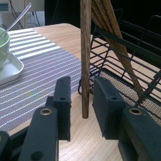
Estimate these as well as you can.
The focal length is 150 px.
| range to the spot at (x=133, y=65) | 41.8 centimetres |
| closer: the spot at (x=50, y=13) or the spot at (x=119, y=21) | the spot at (x=119, y=21) |
| nearer to lens (the spot at (x=116, y=131) / the spot at (x=33, y=58)) | the spot at (x=116, y=131) |
| d(the spot at (x=33, y=58), the spot at (x=108, y=54)) | 21.9 centimetres |
| far object the spot at (x=2, y=82) vs the spot at (x=108, y=54) | the spot at (x=108, y=54) |
